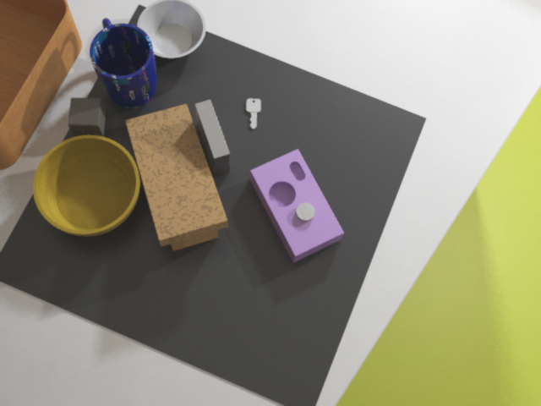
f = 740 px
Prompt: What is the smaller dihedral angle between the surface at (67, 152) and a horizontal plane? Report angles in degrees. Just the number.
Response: 74

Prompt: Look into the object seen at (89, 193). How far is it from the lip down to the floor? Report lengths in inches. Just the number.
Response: 1.6

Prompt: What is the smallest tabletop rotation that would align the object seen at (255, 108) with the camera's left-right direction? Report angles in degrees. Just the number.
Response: 89

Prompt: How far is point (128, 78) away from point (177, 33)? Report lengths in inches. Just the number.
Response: 6.2

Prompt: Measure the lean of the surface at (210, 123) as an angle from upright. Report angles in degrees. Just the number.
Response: 90

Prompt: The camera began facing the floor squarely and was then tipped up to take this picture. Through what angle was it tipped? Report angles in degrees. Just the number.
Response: 19

